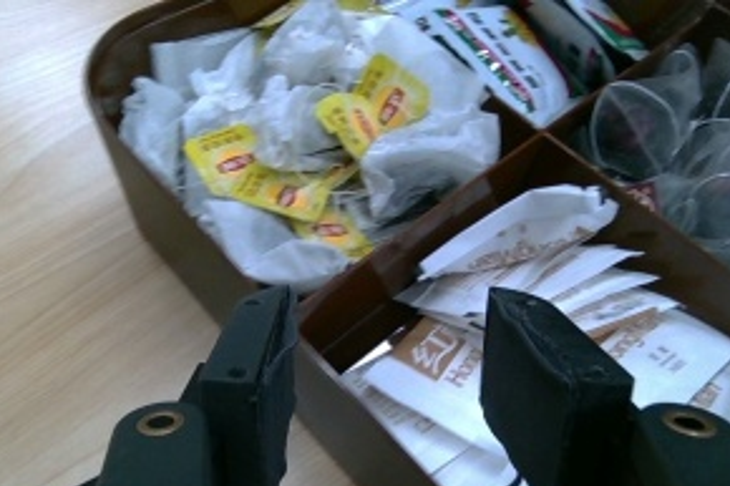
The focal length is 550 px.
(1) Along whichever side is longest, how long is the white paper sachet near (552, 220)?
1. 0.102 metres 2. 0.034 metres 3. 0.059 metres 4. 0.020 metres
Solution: 3
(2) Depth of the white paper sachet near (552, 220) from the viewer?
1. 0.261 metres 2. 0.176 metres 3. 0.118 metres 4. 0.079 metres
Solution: 2
